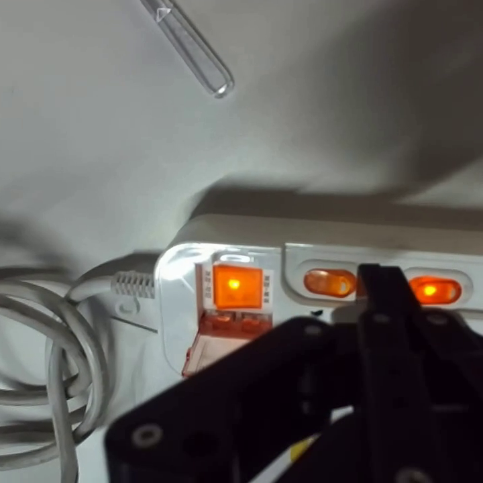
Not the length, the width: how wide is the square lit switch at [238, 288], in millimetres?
22 millimetres

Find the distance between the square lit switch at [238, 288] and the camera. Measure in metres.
0.211 metres

